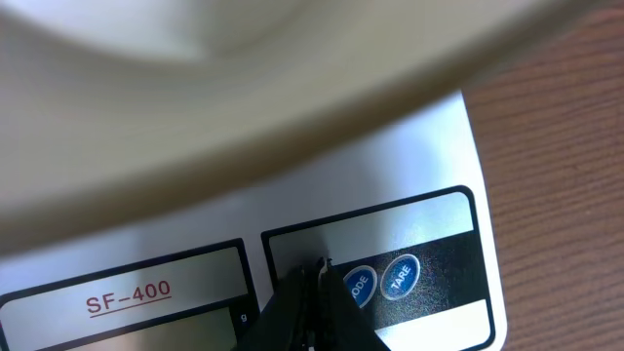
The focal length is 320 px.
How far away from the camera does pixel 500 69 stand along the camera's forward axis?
0.128 metres

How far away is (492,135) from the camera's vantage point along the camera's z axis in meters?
0.125

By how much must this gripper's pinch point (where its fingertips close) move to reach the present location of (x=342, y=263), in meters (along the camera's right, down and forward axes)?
(0.009, -0.007, 0.002)

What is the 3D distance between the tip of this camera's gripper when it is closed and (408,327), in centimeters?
3.5

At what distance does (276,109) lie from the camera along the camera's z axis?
101mm

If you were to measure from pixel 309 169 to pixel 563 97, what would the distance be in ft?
0.373

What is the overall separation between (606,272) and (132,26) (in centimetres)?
20.0

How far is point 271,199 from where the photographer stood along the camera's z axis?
95 mm

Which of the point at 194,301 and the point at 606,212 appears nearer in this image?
the point at 194,301

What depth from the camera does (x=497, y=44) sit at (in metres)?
0.127

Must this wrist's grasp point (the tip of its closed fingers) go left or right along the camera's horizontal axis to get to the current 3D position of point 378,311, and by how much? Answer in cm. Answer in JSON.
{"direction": "right", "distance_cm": 2.1}

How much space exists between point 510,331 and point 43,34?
0.192 metres

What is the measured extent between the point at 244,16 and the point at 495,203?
117 millimetres

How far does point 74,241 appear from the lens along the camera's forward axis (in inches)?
3.44

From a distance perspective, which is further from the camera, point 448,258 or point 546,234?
point 546,234

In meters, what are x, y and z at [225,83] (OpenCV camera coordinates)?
(-0.029, -0.030, 0.102)

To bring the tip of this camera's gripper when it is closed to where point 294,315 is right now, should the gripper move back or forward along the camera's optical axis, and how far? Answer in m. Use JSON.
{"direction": "back", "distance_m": 0.029}

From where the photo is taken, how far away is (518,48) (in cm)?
12.9

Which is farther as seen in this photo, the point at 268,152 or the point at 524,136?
the point at 524,136

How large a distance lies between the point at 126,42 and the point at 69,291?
0.078m

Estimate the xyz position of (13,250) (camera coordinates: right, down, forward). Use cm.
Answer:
(-8.3, 2.0, 8.6)

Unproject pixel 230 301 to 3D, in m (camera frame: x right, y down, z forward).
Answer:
(-0.025, 0.037, 0.093)

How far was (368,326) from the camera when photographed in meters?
0.062

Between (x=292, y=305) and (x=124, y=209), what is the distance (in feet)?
0.188

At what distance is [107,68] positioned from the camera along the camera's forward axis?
10.0cm
